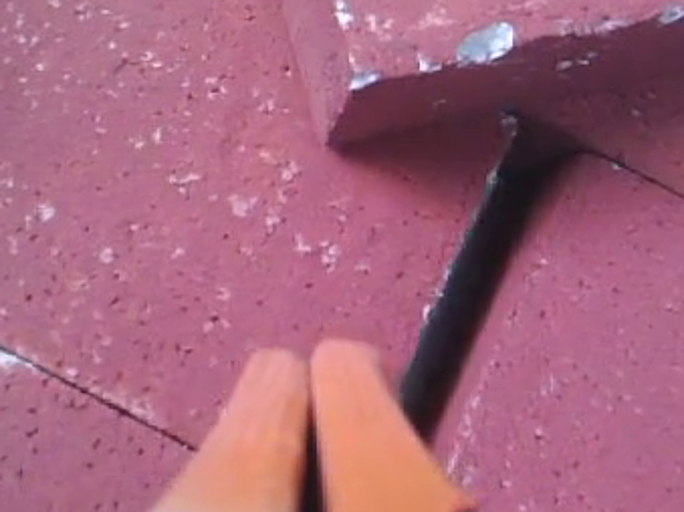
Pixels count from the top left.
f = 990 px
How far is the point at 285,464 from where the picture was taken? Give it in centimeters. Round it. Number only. 9
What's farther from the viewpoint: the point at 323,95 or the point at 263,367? point at 323,95
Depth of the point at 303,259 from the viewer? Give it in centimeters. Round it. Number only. 25
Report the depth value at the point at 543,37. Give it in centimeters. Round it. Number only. 22
